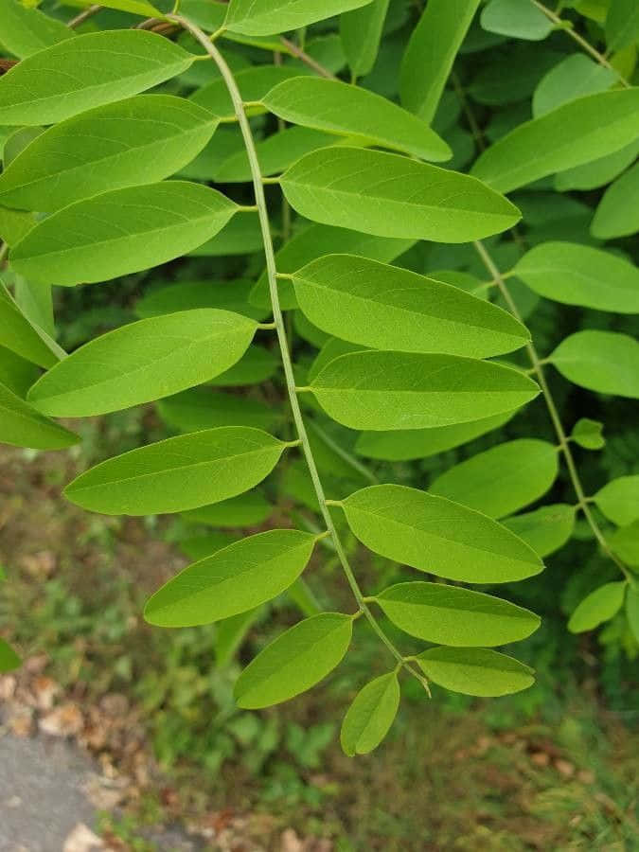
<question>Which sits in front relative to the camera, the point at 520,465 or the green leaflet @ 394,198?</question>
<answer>the green leaflet @ 394,198</answer>
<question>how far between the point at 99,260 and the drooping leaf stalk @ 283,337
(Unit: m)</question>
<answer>0.037 m</answer>
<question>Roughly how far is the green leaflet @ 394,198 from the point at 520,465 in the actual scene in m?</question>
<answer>0.083 m</answer>
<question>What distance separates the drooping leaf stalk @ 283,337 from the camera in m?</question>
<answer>0.228 m</answer>
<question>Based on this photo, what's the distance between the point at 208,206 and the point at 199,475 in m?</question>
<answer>0.052 m</answer>
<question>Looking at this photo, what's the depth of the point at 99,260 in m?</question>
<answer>0.224 m</answer>
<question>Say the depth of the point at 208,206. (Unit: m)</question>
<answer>0.233 m</answer>
